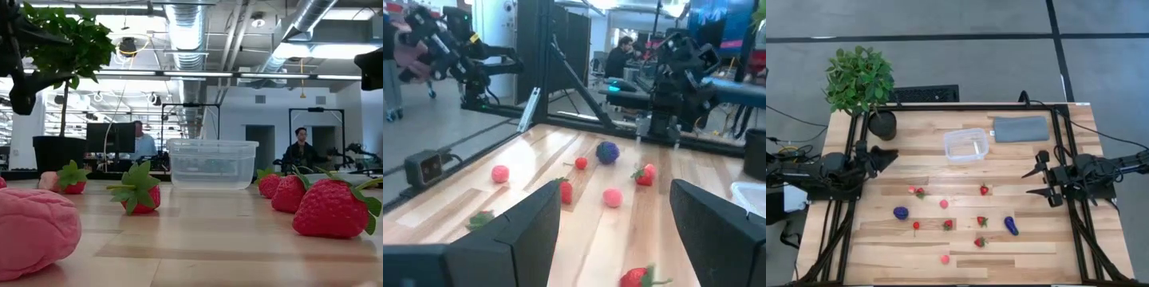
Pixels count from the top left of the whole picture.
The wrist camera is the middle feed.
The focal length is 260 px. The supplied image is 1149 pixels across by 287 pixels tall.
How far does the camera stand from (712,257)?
73 mm

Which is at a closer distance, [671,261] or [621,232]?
[671,261]

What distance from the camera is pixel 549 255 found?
0.288 ft

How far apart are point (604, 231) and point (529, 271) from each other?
0.313 metres

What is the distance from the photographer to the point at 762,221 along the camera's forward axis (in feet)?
0.212

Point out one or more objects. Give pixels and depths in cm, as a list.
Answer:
- produce (612, 196): 41.7 cm

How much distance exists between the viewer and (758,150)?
21.21 inches

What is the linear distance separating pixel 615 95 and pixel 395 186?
169.5cm

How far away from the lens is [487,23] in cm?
413.2

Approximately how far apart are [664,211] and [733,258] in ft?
1.262

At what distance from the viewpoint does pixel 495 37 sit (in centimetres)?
428.0

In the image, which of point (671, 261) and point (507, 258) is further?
point (671, 261)

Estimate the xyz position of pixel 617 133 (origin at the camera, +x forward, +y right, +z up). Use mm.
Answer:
(757, 126, 29)

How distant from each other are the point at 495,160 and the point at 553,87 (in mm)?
374

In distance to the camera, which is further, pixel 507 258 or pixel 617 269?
pixel 617 269

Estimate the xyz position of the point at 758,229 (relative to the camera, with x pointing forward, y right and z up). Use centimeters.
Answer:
(6.0, 4.5, -2.1)

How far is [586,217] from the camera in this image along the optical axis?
389mm

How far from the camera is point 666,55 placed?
0.530 m
